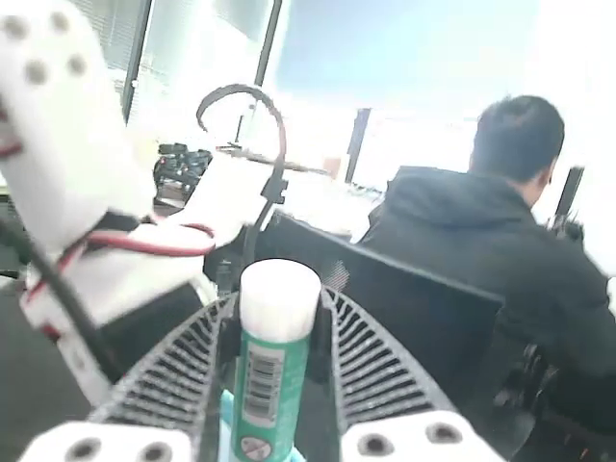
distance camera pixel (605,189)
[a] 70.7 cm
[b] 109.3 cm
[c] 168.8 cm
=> [c]
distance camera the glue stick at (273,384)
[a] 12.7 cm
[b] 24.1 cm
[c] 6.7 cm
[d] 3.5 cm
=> [a]
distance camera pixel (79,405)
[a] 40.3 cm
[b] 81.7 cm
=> [a]
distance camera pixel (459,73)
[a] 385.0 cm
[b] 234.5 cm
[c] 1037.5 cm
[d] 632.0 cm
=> [b]
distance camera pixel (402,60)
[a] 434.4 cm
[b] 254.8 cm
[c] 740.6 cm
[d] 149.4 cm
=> [b]
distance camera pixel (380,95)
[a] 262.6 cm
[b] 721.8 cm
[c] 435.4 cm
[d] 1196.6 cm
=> [a]
